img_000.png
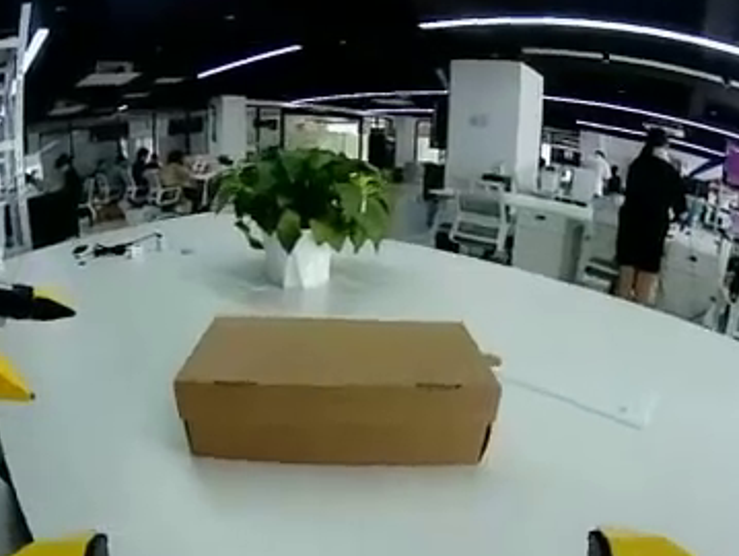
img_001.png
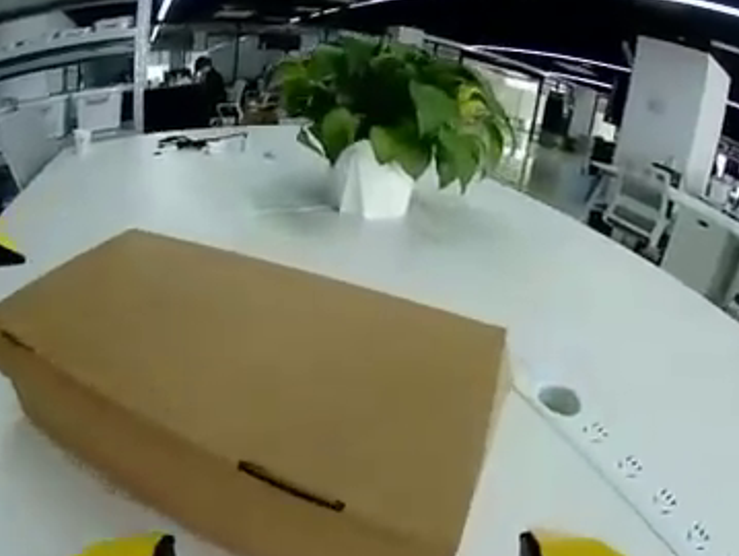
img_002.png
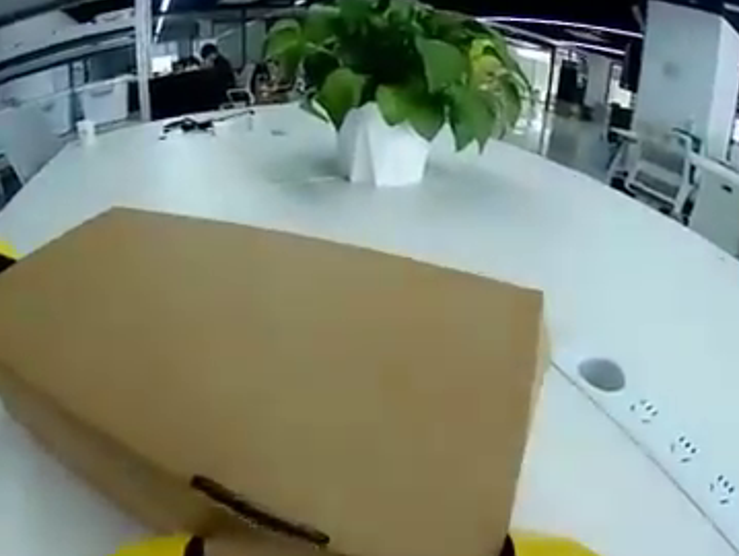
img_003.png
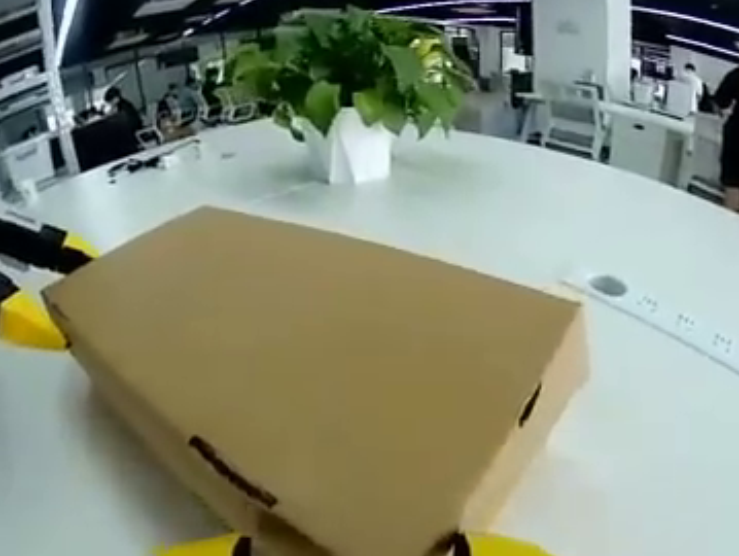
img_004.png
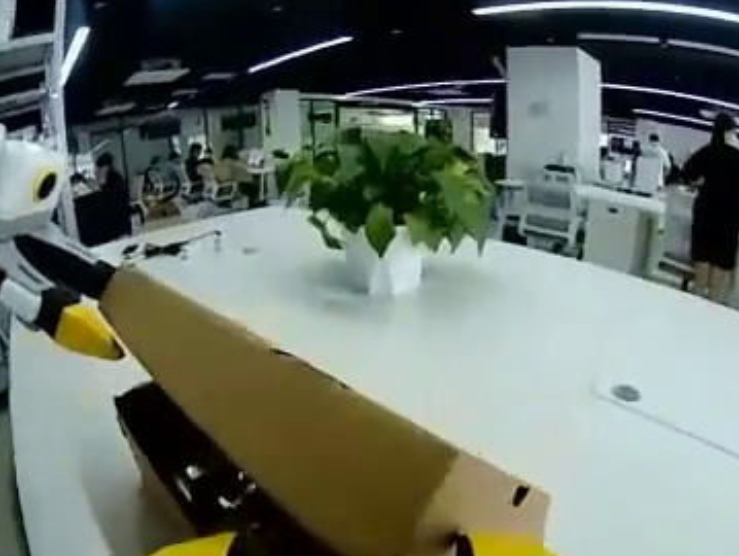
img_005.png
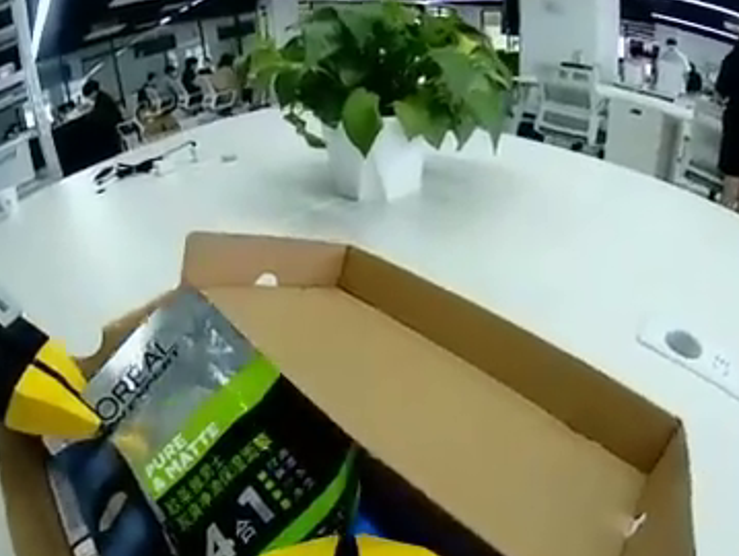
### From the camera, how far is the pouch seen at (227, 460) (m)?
0.15 m

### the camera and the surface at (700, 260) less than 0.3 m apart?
No

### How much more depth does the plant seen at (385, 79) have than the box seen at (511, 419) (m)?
0.27 m

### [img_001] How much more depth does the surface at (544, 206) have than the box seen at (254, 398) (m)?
0.82 m

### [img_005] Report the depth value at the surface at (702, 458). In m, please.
0.22 m

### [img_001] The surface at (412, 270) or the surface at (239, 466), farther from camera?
The surface at (412, 270)

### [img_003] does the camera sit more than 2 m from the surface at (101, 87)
Yes

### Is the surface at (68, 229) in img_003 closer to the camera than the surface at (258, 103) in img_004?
Yes

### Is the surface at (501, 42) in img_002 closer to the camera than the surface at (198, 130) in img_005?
Yes

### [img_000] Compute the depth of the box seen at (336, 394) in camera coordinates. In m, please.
0.36 m

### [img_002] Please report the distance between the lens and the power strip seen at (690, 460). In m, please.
0.21 m

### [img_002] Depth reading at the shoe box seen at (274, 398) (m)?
0.12 m

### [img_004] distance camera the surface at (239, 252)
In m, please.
1.13 m

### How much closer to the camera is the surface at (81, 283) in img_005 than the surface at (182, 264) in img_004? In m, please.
0.54 m

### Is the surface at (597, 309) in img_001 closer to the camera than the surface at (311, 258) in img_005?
No

